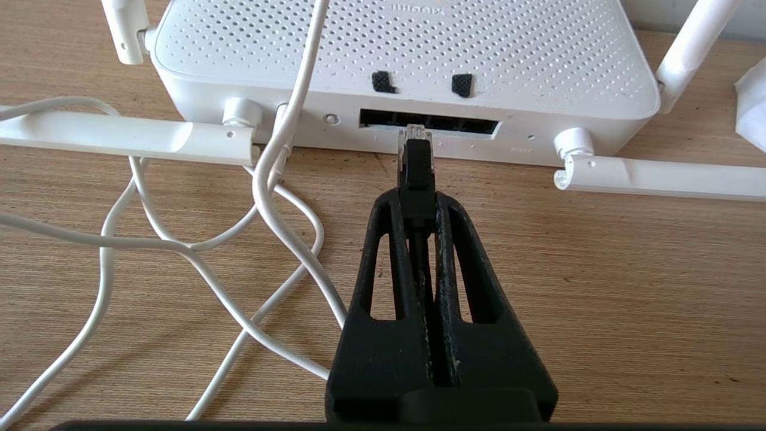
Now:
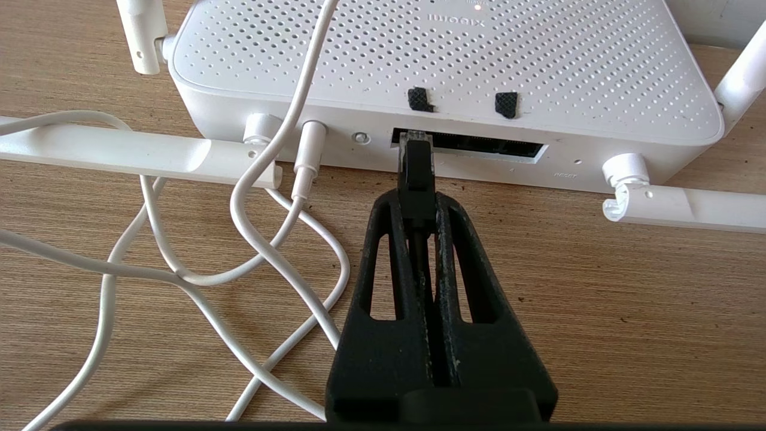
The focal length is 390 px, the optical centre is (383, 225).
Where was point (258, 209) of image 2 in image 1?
[234, 183]
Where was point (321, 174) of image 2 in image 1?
[294, 152]
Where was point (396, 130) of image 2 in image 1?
[363, 111]
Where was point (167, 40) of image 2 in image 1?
[149, 32]
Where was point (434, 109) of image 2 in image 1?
[396, 90]
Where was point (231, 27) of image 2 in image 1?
[208, 18]
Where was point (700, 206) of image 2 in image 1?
[637, 174]
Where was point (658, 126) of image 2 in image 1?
[599, 104]
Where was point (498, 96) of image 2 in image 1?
[454, 77]
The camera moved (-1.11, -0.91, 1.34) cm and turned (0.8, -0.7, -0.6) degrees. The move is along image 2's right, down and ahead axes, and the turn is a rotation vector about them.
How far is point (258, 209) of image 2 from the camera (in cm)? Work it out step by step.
Match in image 1: (234, 183)
Lens distortion: small
Corrected for the turn = (234, 183) rotated by (-0.8, 0.7, 0.6) degrees = (240, 187)
Parallax in y = 187 - 209 = -22 px
Pixels from centre = 187 - 225 = -38 px
Depth = (focal length · move down - pixels from centre · move ahead) / parallax = (390 · (-0.91) - (-38) · 1.34) / (-22) = (-354.9 - (-50.92)) / (-22) = -303.98 / (-22) = 13.8 cm
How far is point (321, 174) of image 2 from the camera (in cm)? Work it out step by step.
Match in image 1: (294, 152)
Lens distortion: small
Corrected for the turn = (294, 152) rotated by (-0.8, 0.7, 0.6) degrees = (300, 157)
Parallax in x = 300 - 321 = -21 px
Pixels from centre = 300 - 383 = -83 px
Depth = (focal length · move right - pixels from centre · move ahead) / parallax = (390 · (-1.11) - (-83) · 1.34) / (-21) = (-432.9 - (-111.22)) / (-21) = -321.68 / (-21) = 15.3 cm
